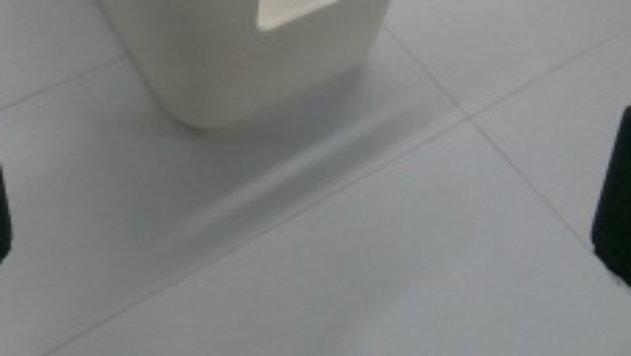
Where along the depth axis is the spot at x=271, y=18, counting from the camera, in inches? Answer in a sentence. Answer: The spot at x=271, y=18 lies at roughly 7.2 in from the camera.
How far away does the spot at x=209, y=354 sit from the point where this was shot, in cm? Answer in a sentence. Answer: In this image, the depth of the spot at x=209, y=354 is roughly 18.2 cm.
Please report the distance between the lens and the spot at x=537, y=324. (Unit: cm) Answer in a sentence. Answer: In this image, the depth of the spot at x=537, y=324 is roughly 20.1 cm.
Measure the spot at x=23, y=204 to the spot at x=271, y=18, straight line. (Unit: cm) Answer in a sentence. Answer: The Euclidean distance from the spot at x=23, y=204 to the spot at x=271, y=18 measures 10.5 cm.
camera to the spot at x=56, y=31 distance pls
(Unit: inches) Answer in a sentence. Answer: From the viewpoint of this photo, the spot at x=56, y=31 is 9.3 in away.
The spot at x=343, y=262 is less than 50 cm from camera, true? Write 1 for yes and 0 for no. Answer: 1
